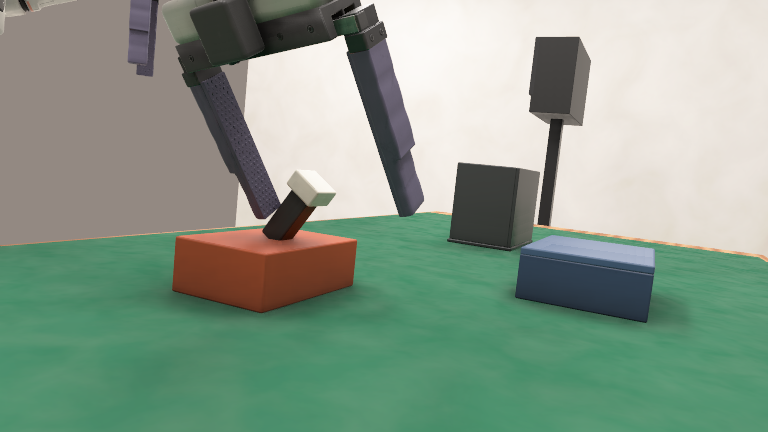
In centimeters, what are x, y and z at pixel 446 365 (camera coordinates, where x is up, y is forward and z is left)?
(-9.1, 34.1, -3.8)

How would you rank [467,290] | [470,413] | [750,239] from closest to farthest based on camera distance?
[470,413] → [467,290] → [750,239]

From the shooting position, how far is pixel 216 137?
1.441 ft

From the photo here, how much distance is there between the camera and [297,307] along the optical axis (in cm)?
43.9

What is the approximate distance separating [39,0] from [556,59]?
1791mm

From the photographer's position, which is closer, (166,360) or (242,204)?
(166,360)

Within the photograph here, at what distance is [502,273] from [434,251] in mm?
150

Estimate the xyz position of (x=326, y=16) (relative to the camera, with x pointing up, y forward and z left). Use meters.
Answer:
(0.118, 0.331, 0.034)

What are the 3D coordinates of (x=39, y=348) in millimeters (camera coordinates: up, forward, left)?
(-71, 303, 186)

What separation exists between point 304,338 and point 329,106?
13.017 ft

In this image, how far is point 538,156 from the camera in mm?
3560

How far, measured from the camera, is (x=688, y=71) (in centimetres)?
318.3

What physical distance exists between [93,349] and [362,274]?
318 millimetres

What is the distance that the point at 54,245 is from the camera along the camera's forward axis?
1.911 feet

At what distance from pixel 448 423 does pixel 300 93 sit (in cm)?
424.2

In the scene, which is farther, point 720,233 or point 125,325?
point 720,233

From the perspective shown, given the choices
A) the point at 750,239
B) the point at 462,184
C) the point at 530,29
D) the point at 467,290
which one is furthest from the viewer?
the point at 530,29

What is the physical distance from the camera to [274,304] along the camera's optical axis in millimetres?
422

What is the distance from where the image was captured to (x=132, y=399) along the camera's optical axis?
10.01 inches

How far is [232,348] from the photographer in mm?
333

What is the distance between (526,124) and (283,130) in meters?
1.886

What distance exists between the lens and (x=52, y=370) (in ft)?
0.907
